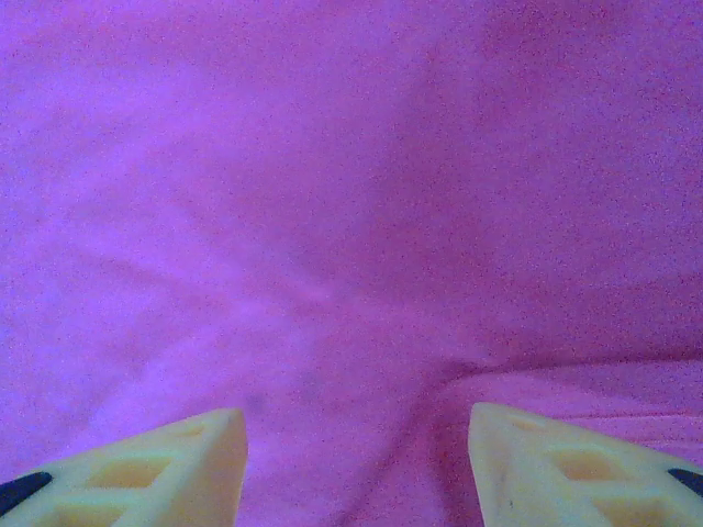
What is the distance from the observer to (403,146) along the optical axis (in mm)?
110

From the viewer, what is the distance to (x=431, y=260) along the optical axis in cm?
11.3

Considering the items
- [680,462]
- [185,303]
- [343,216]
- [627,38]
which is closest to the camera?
[680,462]

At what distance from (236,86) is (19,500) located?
0.10 m

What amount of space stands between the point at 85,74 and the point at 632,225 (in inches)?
6.44

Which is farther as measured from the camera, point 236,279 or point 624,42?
point 236,279

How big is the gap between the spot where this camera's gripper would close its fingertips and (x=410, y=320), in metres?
0.04

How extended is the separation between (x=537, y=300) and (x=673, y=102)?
5.1 cm

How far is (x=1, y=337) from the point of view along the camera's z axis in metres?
0.17

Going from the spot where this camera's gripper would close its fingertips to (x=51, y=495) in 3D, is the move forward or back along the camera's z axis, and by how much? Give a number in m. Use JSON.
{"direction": "back", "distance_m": 0.034}

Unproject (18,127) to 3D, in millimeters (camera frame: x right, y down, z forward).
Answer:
(-118, -48, 150)

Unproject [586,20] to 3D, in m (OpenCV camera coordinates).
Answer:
(0.051, -0.053, 0.092)

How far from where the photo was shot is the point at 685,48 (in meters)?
0.09

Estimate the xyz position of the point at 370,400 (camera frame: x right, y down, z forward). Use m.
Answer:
(0.005, 0.040, 0.126)

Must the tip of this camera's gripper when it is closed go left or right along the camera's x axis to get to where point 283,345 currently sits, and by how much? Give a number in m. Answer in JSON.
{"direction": "left", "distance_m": 0.022}

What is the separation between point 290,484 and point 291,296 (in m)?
0.07

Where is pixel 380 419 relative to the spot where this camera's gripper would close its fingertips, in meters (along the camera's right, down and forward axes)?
(0.007, 0.011, 0.033)

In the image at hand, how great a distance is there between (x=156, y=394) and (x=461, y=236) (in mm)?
120

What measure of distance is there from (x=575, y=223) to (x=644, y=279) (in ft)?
0.07

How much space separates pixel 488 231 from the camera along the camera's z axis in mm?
107

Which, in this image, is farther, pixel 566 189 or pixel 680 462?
pixel 566 189

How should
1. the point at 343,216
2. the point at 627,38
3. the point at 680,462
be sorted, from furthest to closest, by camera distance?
the point at 343,216 > the point at 627,38 > the point at 680,462

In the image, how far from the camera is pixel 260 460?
0.14 m

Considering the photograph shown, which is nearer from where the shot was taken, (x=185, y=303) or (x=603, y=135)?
(x=603, y=135)

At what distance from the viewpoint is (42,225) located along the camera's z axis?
0.508ft

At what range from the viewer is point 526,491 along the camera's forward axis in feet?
0.21

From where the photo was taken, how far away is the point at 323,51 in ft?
0.37
